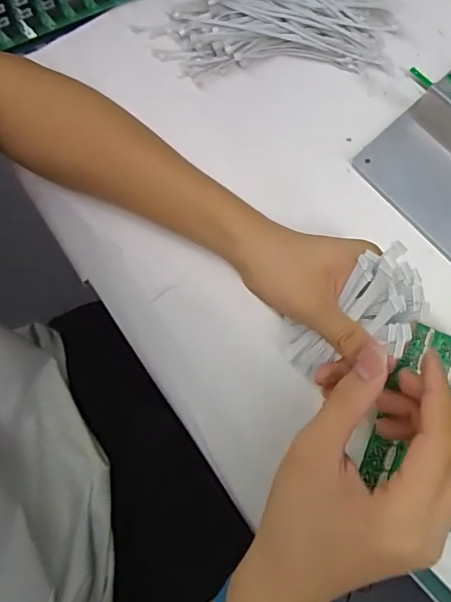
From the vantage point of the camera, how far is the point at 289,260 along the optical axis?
30.5 centimetres

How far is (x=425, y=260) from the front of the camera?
33.7cm

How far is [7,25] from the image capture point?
41.9 centimetres

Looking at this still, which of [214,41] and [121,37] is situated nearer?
[214,41]

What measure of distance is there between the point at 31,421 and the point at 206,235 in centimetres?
22.0

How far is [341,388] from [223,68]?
285mm

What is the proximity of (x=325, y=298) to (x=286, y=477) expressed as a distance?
0.101m

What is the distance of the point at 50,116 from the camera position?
0.345 meters

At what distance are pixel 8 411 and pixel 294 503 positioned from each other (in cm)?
26.0

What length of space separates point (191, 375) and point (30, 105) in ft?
0.775

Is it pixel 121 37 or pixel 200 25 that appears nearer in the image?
pixel 200 25

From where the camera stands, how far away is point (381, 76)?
1.160 ft

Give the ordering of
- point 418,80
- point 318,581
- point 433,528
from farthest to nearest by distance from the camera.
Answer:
point 418,80 > point 318,581 > point 433,528

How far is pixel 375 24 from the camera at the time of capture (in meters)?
0.348

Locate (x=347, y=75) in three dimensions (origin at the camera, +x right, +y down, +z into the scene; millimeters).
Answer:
(105, -196, 359)

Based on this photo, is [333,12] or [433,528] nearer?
[433,528]

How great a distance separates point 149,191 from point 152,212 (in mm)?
17

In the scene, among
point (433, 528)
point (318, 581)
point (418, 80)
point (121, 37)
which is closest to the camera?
point (433, 528)

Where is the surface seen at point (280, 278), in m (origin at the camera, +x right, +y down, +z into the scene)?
(0.038, -0.017, 0.310)

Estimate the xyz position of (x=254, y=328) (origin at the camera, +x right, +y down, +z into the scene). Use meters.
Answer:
(0.026, 0.018, 0.378)

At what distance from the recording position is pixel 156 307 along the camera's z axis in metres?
0.390

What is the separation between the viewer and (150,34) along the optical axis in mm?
402

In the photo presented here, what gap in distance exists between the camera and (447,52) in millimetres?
344
